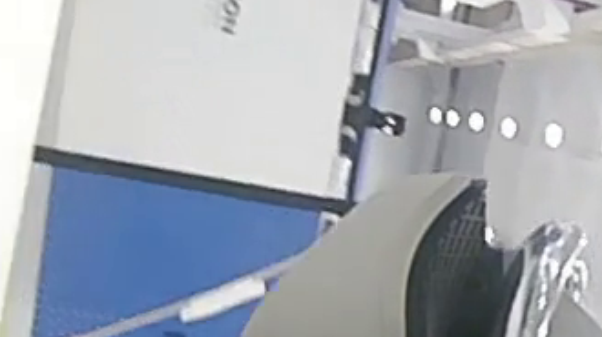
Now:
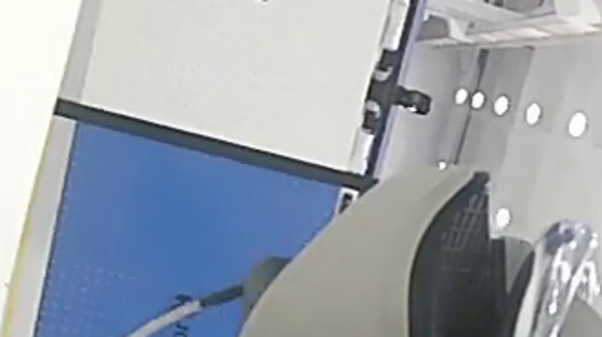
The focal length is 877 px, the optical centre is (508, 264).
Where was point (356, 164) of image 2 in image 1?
[336, 189]
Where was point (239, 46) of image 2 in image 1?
[211, 80]
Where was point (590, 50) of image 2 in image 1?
[561, 59]
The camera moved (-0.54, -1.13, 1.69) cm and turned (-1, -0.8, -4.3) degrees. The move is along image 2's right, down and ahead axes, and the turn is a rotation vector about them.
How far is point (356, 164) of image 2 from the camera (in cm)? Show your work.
Match in image 1: (336, 189)
Lens distortion: small
With the camera's turn undone = (336, 189) rotated by (1, 0.8, 4.3) degrees = (355, 162)
Parallax in y = 162 - 164 = -2 px, too small to triangulate
Estimated depth ≈ 338.4 cm
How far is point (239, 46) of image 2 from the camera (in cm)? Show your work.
Match in image 1: (211, 80)
Lens distortion: small
With the camera's turn undone = (211, 80) rotated by (1, 0.8, 4.3) degrees = (239, 44)
Parallax in y = 44 - 46 = -2 px, too small to triangulate
Estimated depth ≈ 313.6 cm
